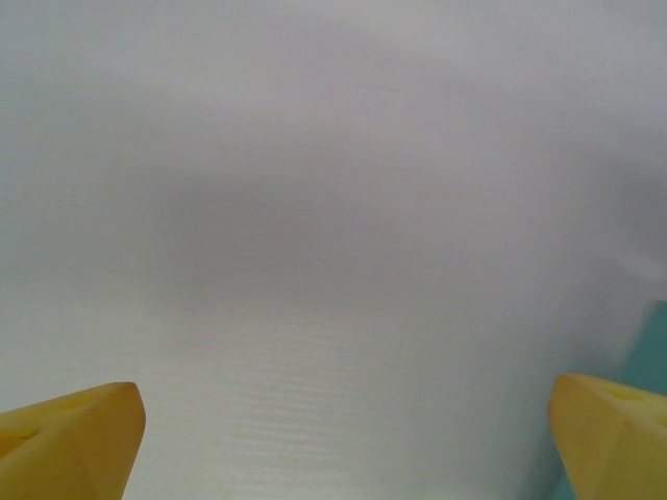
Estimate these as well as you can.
[request] dist the spot at 271,267 to the spot at 373,256? In cm, please.
[reply] 5.8
[request] Looking at this photo, what's the depth of the spot at 74,294? In cm, please.
[reply] 18.4
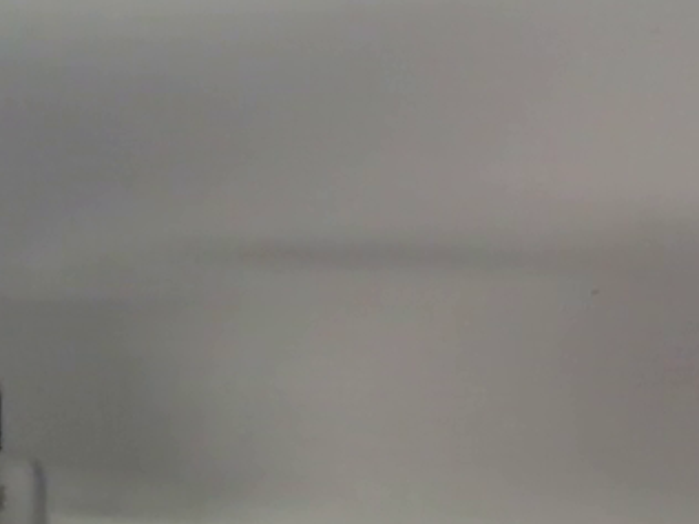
[request] dist the spot at 569,520 to the spot at 374,200? In cm, please.
[reply] 13.9
[request] Looking at this photo, what's the depth of the spot at 545,239? In cm, please.
[reply] 30.3
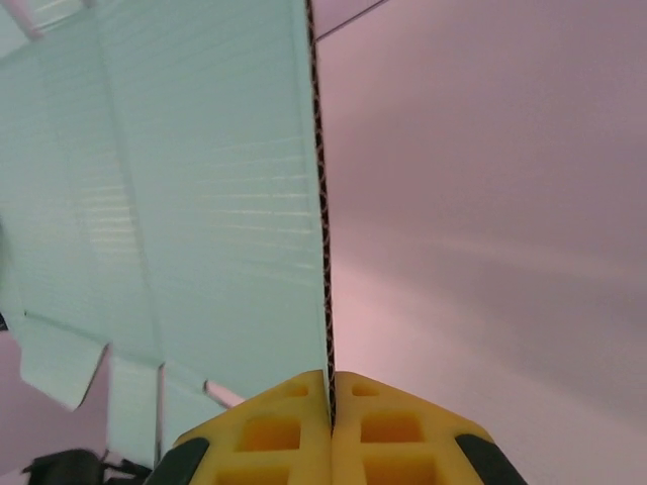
[request] dist the spot at 369,118 to the spot at 629,353? In cm, please.
[reply] 35.4
[request] Looking at this photo, what's the depth of the spot at 507,405? In cm, please.
[reply] 21.9
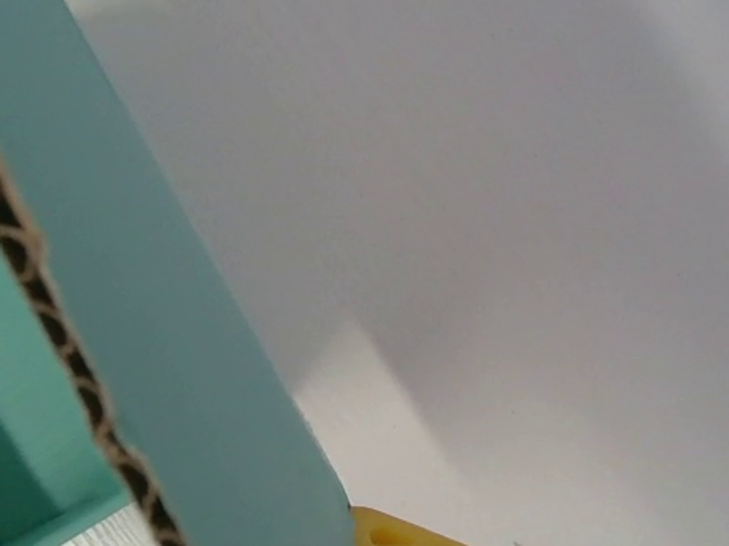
[request] dist the spot at 480,151 to the spot at 334,100? In cm, please.
[reply] 5.3
[request] Looking at this photo, what's the depth of the spot at 394,499? In cm, please.
[reply] 21.2
